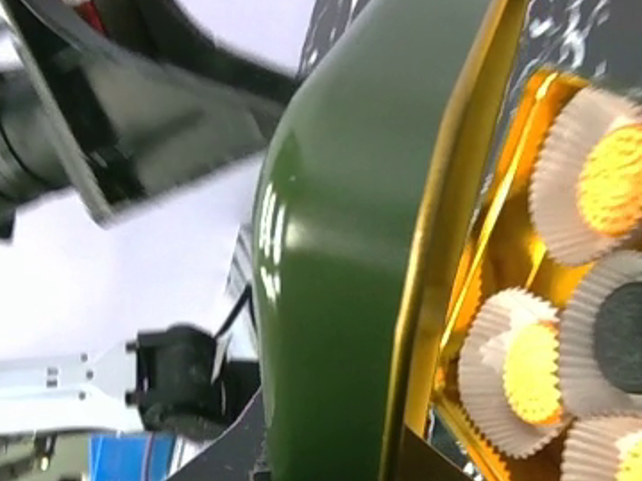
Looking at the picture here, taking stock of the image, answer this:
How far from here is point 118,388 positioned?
553 millimetres

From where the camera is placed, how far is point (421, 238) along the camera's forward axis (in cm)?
6.6

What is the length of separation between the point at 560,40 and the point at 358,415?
1.151 ft

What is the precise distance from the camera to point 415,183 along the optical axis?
0.07 meters

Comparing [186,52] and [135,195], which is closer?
[135,195]

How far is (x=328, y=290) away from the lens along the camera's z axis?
0.07m

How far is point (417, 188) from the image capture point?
6.6 cm

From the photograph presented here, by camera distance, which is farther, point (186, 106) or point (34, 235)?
point (34, 235)

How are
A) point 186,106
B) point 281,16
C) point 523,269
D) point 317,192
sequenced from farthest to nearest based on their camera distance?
1. point 281,16
2. point 523,269
3. point 186,106
4. point 317,192

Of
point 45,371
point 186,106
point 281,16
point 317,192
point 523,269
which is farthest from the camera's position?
point 281,16

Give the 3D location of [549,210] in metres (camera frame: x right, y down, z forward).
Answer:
(0.112, -0.015, 0.342)

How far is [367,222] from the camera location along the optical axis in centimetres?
6.6

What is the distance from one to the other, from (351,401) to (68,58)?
0.24 m

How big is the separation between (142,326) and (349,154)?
896 millimetres

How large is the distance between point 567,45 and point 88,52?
0.24 meters

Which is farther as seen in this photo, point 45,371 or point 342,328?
point 45,371

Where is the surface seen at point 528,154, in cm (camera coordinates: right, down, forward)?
(10.9, -4.5, 37.0)

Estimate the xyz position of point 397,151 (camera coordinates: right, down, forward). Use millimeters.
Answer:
(7, -8, 68)

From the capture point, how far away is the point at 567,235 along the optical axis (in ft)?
1.08

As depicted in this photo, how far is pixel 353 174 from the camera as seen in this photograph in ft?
0.22

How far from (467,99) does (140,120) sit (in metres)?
0.23

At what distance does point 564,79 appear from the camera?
0.35 metres
